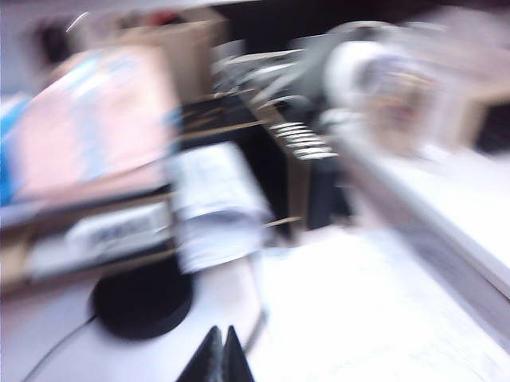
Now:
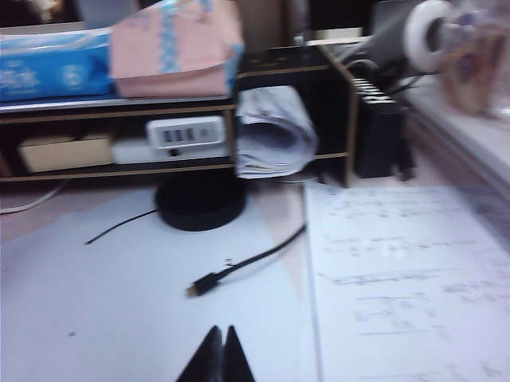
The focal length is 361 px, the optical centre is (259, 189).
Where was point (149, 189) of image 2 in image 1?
[81, 292]
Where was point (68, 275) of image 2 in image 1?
out of view
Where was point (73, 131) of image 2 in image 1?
out of view
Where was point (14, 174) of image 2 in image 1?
out of view
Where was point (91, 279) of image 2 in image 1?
out of view
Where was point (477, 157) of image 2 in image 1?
[416, 205]
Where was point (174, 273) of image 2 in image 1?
out of view
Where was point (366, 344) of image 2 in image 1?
out of view
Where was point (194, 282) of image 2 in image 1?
out of view
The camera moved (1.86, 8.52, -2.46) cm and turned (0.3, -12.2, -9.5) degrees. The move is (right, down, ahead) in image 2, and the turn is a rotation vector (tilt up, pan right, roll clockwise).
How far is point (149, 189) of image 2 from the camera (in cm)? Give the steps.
Same point in image 1: (81, 292)
Lens distortion: small
Corrected for the turn = (81, 292) rotated by (-0.3, 12.2, 9.5) degrees = (155, 263)
Disparity in y = 263 - 189 = 74 px
Pixels from centre = 263 - 189 = 74 px
Depth = (focal length * move down - pixels from centre * move ahead) / disparity = (361 * 8.52 - 74 * (-2.46)) / 74 = (3075.72 - (-182.04)) / 74 = 3257.76 / 74 = 44.0 cm
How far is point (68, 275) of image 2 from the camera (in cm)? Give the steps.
Same point in image 1: out of view, so can't triangulate
Depth by eye ~ 32.0 cm
